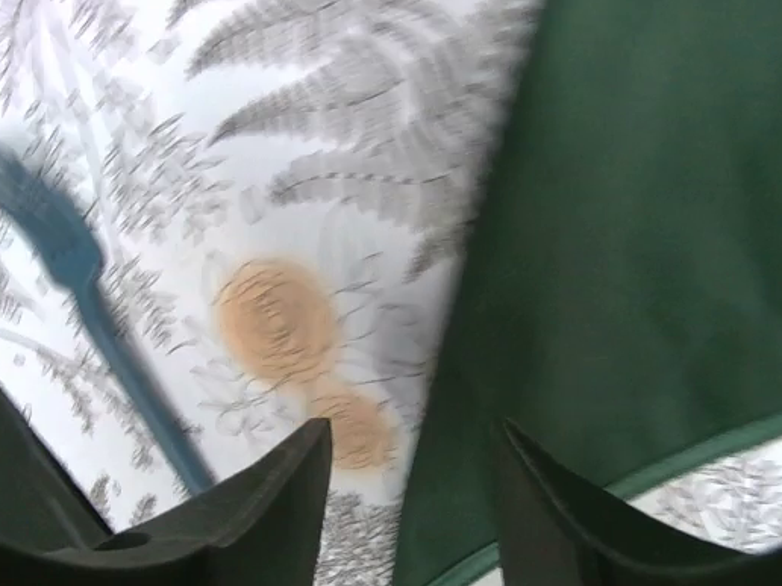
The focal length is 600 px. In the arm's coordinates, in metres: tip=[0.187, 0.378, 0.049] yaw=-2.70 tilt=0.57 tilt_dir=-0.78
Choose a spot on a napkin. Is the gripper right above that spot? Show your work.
Napkin: at (675, 302)
Going straight down, the gripper lands at: (430, 389)
Offset right in the image: about 0.064 m
Offset up in the image: about 0.030 m
Image right, in the arm's axes = (cos(yaw), sin(yaw)) = (cos(-2.70), sin(-2.70)) = (-0.904, -0.427)
Image up, in the arm's axes = (-sin(yaw), cos(yaw)) = (0.427, -0.904)
Move = offset right * image right + offset up * image up = 0.064 * (-0.904, -0.427) + 0.030 * (0.427, -0.904) = (-0.045, -0.054) m
Target = tip + move = (0.187, 0.378) + (-0.045, -0.054) = (0.142, 0.324) m
Length of the move = sqrt((-0.045)^2 + (-0.054)^2) = 0.070 m
Lined up (within 0.02 m)? 0.070 >= 0.02, so no
